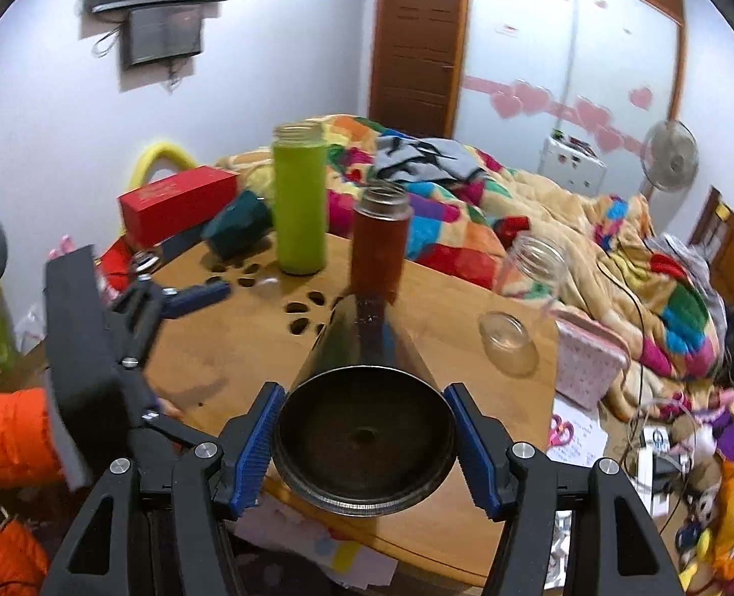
Say the depth of the spot at (x=466, y=169). Reply in plain English.
Answer: From the viewpoint of this photo, the spot at (x=466, y=169) is 79.9 centimeters away.
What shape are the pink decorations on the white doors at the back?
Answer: Hearts
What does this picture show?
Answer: A gripper holds a dark cylindrical container over a wooden table with bottles and a clear jar, in a cluttered room with colourful blankets behind.
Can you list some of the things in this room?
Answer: Bottles, a clear jar, a table, blankets, a fan, a red box
Find the depth of the black cup at (x=362, y=430). Reply in plain English.
Answer: The estimated depth of the black cup at (x=362, y=430) from the camera is 10.8 centimeters.
